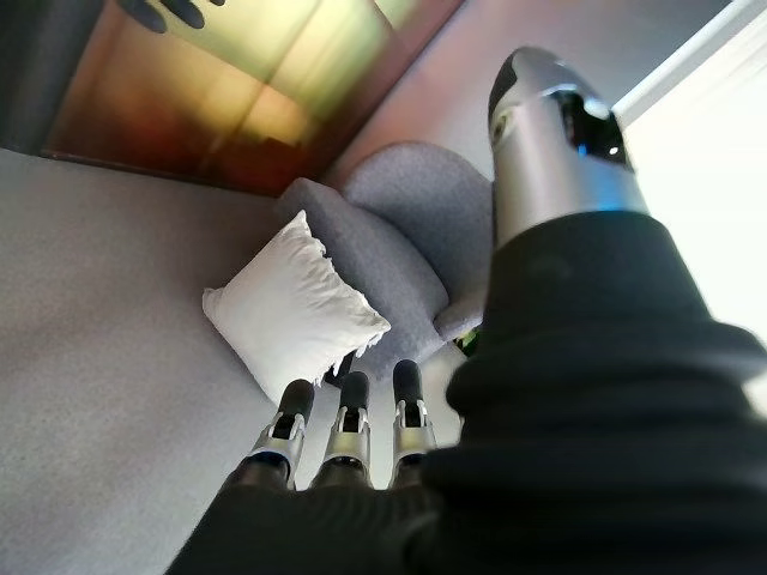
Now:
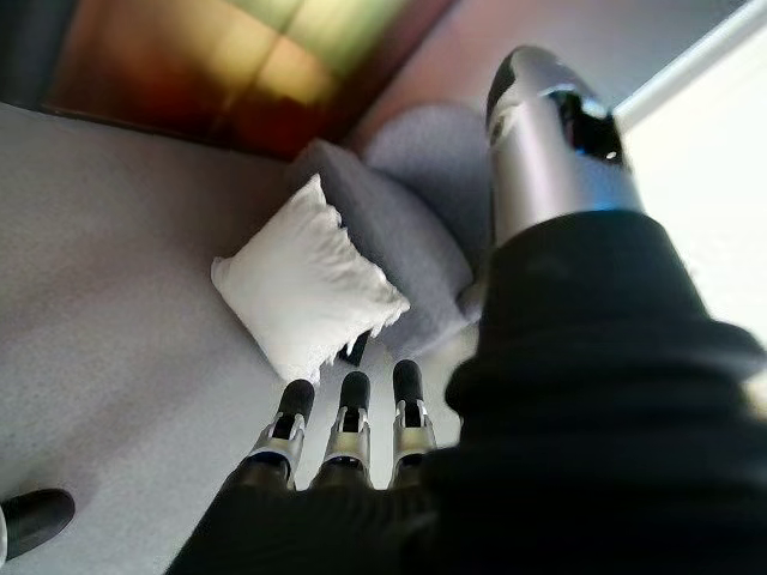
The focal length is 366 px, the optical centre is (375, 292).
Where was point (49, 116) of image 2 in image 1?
[49, 161]
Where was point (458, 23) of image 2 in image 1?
[425, 73]
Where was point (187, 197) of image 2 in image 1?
[178, 232]
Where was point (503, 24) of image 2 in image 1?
[465, 74]
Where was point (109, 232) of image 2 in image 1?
[107, 267]
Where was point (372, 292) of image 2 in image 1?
[355, 316]
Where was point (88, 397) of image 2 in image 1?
[91, 421]
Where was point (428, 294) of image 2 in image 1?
[407, 316]
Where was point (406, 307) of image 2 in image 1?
[388, 328]
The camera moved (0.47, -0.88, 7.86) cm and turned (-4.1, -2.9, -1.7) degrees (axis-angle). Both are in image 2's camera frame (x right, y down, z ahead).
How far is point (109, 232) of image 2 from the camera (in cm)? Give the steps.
In image 1: (107, 267)
Lens distortion: small
Corrected for the turn = (107, 267) rotated by (4.1, 2.9, 1.7) degrees = (134, 234)
Shift in x = 134 - 109 = 25 px
Pixels from centre = 134 - 375 = -241 px
Depth = (focal length × move right - pixels from centre × move ahead) / shift = (366 × 0.47 - (-241) × 7.86) / 25 = (172.02 - (-1894.26)) / 25 = 2066.28 / 25 = 82.7 cm
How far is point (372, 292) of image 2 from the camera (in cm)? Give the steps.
In image 1: (355, 316)
Lens distortion: small
Corrected for the turn = (355, 316) rotated by (4.1, 2.9, 1.7) degrees = (373, 289)
Shift in y = 289 - 292 = -3 px, too small to triangulate
Depth by eye ≈ 80.8 cm
